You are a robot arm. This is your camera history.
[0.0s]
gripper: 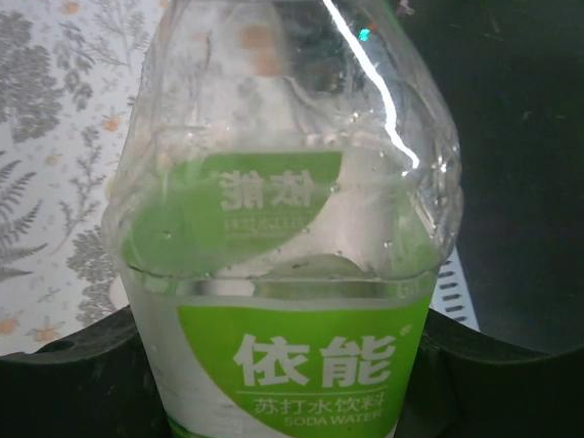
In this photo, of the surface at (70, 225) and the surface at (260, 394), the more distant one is the surface at (70, 225).
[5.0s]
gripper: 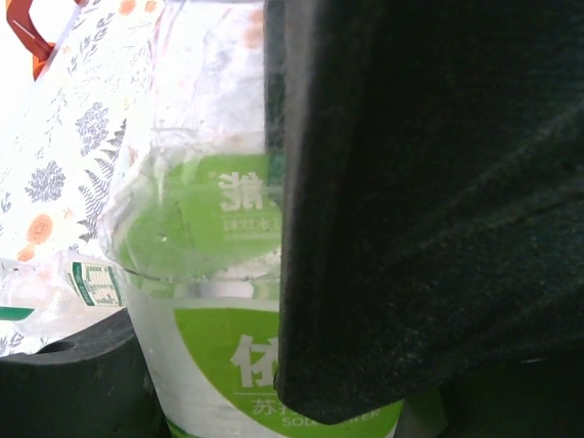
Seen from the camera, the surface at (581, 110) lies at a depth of 1.3 inches.
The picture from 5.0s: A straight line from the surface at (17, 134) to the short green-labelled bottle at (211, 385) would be 23.6 inches long.
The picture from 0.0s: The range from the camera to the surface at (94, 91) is 15.8 inches.
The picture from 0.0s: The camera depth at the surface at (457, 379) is 2.6 inches.
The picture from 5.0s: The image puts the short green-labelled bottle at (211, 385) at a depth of 2.8 inches.
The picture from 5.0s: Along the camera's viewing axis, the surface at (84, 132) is 19.6 inches out.
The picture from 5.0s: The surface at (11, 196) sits 19.7 inches from the camera.
